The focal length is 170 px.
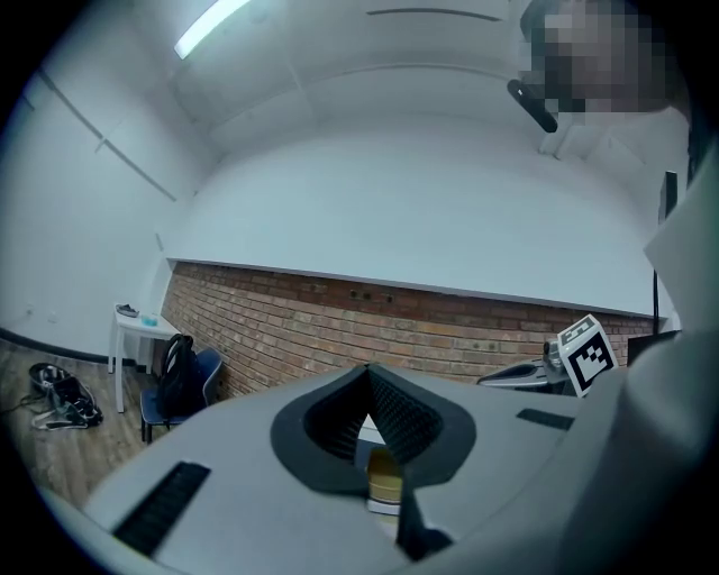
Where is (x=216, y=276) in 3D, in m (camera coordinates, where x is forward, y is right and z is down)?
(1.168, -1.195, -0.066)

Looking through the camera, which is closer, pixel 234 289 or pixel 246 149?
pixel 234 289

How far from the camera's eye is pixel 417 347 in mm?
749

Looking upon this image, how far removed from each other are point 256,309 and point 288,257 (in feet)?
1.370

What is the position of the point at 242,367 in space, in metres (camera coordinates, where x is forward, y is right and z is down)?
(0.876, -0.736, 0.521)

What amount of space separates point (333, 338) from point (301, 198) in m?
0.906

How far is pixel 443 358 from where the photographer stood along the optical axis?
708 mm

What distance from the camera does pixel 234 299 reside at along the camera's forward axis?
1050 millimetres

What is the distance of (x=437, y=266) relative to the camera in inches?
28.41

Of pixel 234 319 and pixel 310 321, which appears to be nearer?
pixel 310 321

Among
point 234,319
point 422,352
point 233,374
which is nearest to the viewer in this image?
point 422,352

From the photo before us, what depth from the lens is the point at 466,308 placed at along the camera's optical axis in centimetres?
75.6

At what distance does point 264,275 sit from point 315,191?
0.654 meters

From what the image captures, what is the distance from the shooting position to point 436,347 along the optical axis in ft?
2.398

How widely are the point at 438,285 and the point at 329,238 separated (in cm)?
58.6

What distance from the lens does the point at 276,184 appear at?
1.139 meters

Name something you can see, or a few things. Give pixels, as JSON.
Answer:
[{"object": "container", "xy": [384, 477]}]

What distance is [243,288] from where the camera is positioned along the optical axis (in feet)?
3.481
